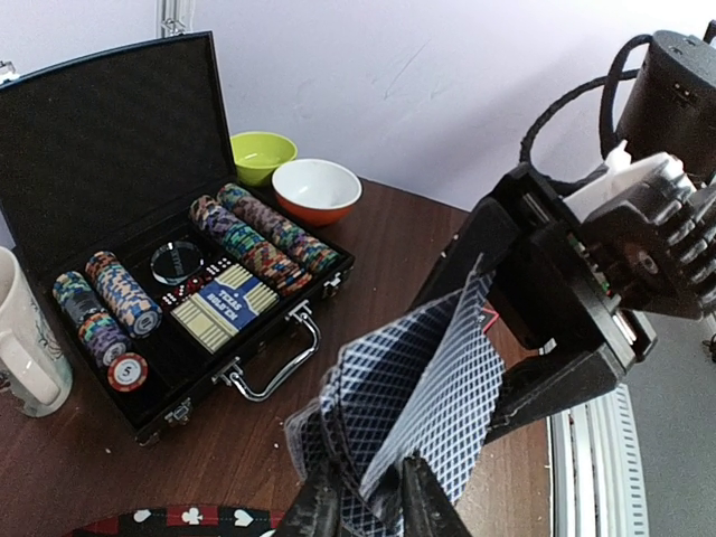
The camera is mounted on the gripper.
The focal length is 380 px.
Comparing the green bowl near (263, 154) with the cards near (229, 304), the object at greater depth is the green bowl.
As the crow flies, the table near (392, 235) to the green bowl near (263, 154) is 24.0 centimetres.
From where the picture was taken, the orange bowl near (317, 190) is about 51.2 centimetres away.
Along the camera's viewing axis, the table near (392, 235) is 52.5 centimetres out.
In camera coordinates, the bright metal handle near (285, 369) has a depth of 33.7 centimetres.
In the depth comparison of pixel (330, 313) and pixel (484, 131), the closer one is pixel (330, 313).
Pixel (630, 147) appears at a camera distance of 14.2 centimetres.
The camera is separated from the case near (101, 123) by 30.6 centimetres.
